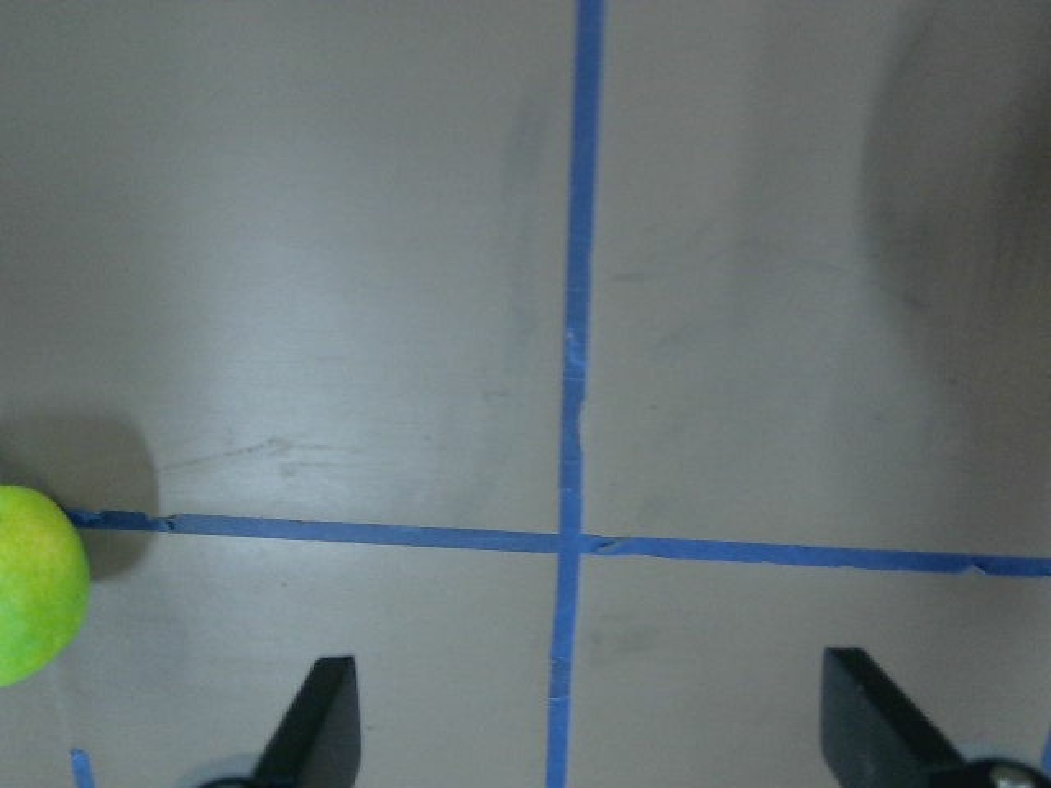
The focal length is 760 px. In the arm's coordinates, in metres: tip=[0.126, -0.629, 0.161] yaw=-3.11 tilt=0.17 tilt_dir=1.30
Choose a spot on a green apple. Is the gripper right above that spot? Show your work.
Green apple: at (45, 578)
Spot straight below the gripper: (576, 428)
Offset right in the picture ≈ -0.209 m
Offset up in the picture ≈ -0.046 m
Picture right, in the arm's axes = (cos(yaw), sin(yaw)) = (cos(-3.11), sin(-3.11)) = (-1.000, -0.032)
Picture up, in the arm's axes = (-sin(yaw), cos(yaw)) = (0.032, -1.000)
Move = offset right × picture right + offset up × picture up = -0.209 × (-1.000, -0.032) + (-0.046) × (0.032, -1.000) = (0.208, 0.053) m
New position = tip + move = (0.126, -0.629) + (0.208, 0.053) = (0.334, -0.576) m
Distance to move = √(0.208² + 0.053²) = 0.215 m
Lined up (within 0.02 m)? 0.215 ≥ 0.02, so no
